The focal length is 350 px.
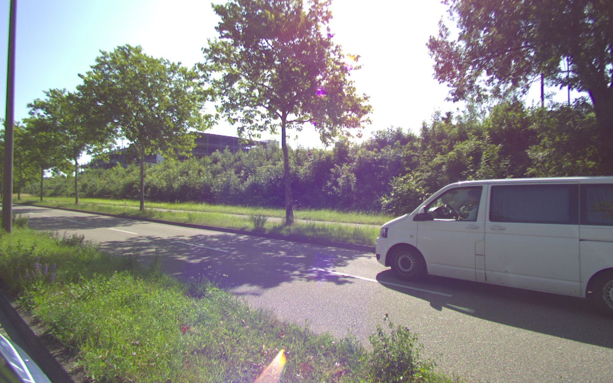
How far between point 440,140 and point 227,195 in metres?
20.9

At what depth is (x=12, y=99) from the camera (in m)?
9.78

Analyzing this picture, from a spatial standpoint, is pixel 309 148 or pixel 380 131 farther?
pixel 309 148

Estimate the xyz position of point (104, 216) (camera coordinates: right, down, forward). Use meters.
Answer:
(-13.83, 1.66, 23.89)

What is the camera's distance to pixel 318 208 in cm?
2717

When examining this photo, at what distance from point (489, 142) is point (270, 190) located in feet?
56.2

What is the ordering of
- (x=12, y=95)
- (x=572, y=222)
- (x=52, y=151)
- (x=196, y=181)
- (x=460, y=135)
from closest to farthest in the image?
1. (x=572, y=222)
2. (x=12, y=95)
3. (x=460, y=135)
4. (x=52, y=151)
5. (x=196, y=181)

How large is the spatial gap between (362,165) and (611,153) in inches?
609

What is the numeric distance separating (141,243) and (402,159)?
20.0 meters

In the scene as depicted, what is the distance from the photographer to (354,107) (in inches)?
556

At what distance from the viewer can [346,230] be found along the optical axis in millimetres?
12694

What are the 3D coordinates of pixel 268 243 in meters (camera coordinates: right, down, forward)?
(-1.24, 1.64, 11.56)

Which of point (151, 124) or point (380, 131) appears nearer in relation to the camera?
point (151, 124)

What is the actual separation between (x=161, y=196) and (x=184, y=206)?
10316 millimetres

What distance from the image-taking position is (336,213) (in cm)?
2318

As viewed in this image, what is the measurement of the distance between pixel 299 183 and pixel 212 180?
1614 centimetres

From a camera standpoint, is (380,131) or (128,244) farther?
(380,131)

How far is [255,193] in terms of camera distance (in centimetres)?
3275

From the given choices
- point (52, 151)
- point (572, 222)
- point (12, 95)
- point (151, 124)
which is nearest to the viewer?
point (572, 222)

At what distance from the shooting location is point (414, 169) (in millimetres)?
26068

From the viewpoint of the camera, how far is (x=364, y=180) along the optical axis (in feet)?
91.2

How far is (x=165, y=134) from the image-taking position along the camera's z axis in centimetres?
2152

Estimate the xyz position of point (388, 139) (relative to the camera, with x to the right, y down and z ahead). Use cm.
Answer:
(711, -447, 3087)
